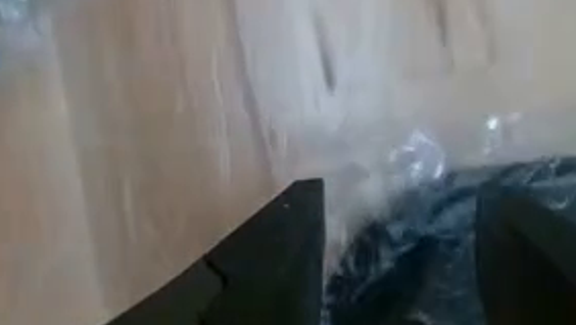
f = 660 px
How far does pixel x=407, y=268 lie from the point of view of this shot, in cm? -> It's about 13.2 cm away.
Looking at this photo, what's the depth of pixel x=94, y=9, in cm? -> Roughly 12.4 cm from the viewpoint.
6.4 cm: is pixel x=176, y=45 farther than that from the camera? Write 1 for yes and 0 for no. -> 1
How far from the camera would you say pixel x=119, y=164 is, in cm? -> Pixel x=119, y=164 sits about 12.5 cm away.
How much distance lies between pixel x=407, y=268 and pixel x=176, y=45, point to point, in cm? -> Somewhere around 6.2 cm.
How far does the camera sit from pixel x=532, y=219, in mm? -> About 88 mm from the camera.
